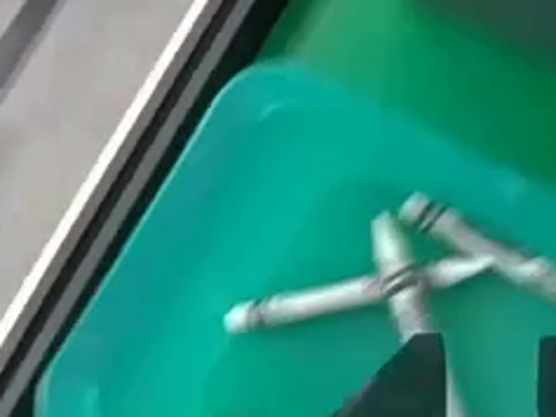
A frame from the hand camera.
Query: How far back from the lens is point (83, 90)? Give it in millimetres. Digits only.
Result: 1512
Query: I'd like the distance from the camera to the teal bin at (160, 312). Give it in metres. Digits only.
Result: 0.260
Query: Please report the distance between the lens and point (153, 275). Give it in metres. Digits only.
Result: 0.248
